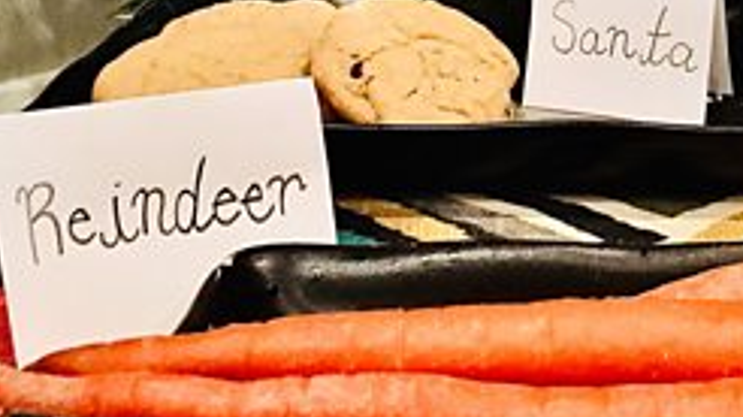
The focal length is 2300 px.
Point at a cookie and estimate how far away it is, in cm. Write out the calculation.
Position in the image: (218, 49)
Endpoints: (95, 83), (333, 13)
Apparent span = √((333 - 95)² + (83 - 13)²) = 248 px
Physical span ≈ 6.3 cm
Distance from the camera = focal length · physical span / apparent span = 2300 · 6.3 / 248 = 58.4 cm
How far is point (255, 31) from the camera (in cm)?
59.2
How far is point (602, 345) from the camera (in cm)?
45.4
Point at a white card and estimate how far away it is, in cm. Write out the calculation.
Position in the image: (146, 203)
Endpoints: (1, 261), (321, 134)
Apparent span = √((321 - 1)² + (261 - 134)²) = 344 px
Physical span ≈ 7.4 cm
Distance from the camera = focal length · physical span / apparent span = 2300 · 7.4 / 344 = 49.5 cm
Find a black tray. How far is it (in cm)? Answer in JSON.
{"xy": [569, 146], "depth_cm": 55.9}
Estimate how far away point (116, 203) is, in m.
0.494
